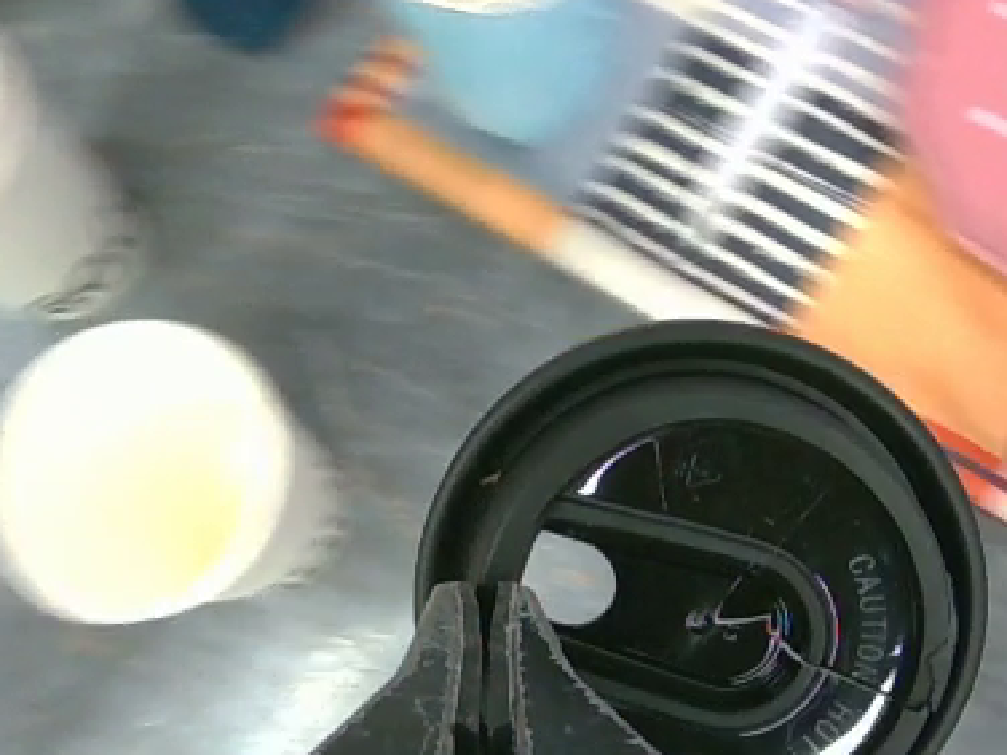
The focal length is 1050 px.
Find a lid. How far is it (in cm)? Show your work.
Location: (737, 528)
Opposite edges: (498, 402), (968, 692)
Apparent size = √((968 − 498)² + (692 − 402)²) = 552 px
Physical size ≈ 8.2 cm
Depth = focal length × physical size / apparent size = 1050 × 8.2 / 552 = 15.6 cm
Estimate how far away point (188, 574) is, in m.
0.34
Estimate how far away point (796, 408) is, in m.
0.16
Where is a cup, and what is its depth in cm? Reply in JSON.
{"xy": [153, 488], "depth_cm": 37.4}
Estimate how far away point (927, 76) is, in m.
0.39
